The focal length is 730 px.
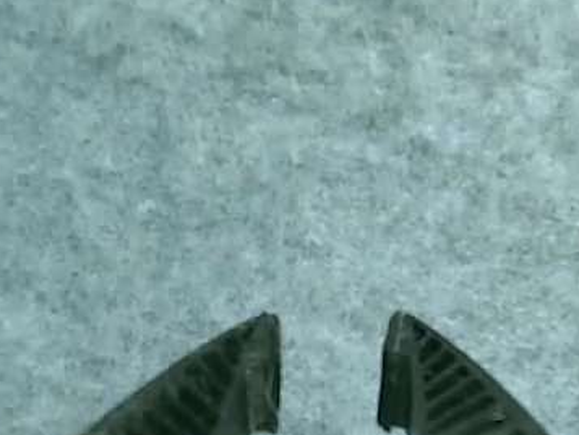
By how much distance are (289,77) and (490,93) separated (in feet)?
0.145

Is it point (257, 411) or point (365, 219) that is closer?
point (257, 411)

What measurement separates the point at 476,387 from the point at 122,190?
0.275 ft

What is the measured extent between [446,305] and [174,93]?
0.073m

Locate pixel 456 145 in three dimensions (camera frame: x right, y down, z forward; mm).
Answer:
(36, -16, 157)

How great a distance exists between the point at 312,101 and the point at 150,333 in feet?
0.195

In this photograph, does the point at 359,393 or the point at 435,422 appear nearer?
the point at 435,422

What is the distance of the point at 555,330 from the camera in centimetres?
15.6

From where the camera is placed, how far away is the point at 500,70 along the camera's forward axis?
158 millimetres

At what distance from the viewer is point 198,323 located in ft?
0.505

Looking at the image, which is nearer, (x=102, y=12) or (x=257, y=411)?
(x=257, y=411)

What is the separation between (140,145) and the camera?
0.155 meters

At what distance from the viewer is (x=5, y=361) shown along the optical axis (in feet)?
0.501

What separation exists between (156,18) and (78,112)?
1.01 inches

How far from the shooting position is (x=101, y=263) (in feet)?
0.505

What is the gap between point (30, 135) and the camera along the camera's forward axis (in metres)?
0.154

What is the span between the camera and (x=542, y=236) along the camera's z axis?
0.156 meters

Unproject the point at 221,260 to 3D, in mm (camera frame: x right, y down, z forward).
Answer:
(-14, 9, 155)

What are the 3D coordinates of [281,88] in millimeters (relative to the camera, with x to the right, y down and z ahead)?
(-2, -28, 156)

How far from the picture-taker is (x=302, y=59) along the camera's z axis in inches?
6.16
